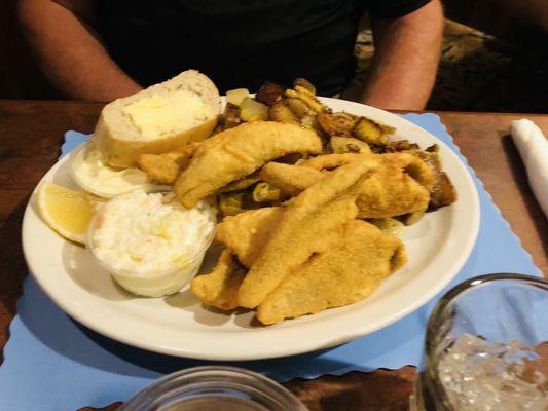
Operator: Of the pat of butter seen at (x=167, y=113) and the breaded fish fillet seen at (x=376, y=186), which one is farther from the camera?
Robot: The pat of butter is the more distant one.
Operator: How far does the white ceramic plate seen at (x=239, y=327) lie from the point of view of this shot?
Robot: Roughly 519 millimeters.
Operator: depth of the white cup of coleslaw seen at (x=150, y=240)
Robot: Approximately 541 millimeters.
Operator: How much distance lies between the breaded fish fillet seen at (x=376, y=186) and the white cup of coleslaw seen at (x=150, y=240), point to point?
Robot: roughly 144 millimeters
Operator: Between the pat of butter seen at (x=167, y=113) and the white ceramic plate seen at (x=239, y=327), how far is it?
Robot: It's about 201 millimeters.
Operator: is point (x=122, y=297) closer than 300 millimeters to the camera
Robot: No.
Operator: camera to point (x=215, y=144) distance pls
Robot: Close to 581 millimeters.
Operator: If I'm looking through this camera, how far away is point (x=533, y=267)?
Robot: 575 millimeters.
